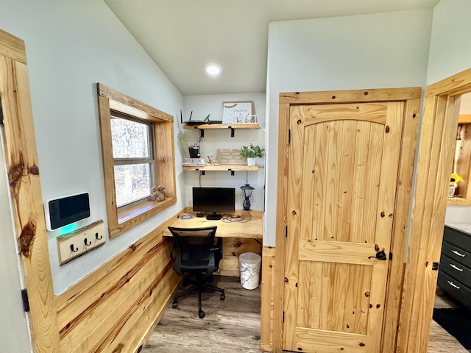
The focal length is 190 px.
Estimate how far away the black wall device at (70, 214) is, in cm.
98.8
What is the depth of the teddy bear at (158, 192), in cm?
216.0
